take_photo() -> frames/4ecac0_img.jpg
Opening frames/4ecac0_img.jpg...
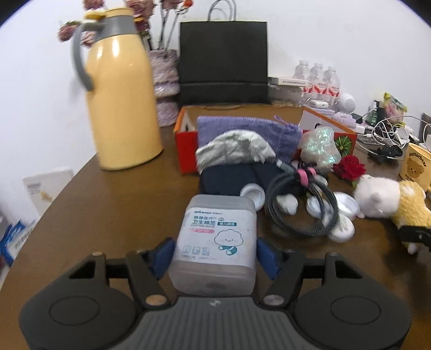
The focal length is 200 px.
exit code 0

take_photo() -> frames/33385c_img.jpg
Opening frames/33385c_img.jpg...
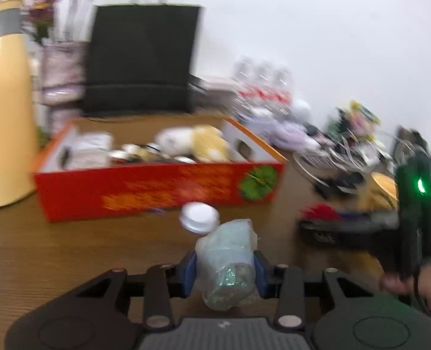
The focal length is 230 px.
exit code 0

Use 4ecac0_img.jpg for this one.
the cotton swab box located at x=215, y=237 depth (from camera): 13.4cm
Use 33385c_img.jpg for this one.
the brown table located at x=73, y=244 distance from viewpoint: 20.0cm
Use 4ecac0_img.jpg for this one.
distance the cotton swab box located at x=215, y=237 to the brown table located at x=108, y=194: 21.7cm
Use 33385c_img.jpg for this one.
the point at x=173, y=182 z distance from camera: 25.2cm
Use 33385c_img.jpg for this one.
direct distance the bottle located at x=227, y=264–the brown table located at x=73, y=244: 18.2cm
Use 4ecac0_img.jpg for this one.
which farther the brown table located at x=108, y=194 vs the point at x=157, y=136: the point at x=157, y=136
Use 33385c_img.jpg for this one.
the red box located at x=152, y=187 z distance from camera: 24.5cm
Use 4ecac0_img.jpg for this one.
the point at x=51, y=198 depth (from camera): 78.4cm
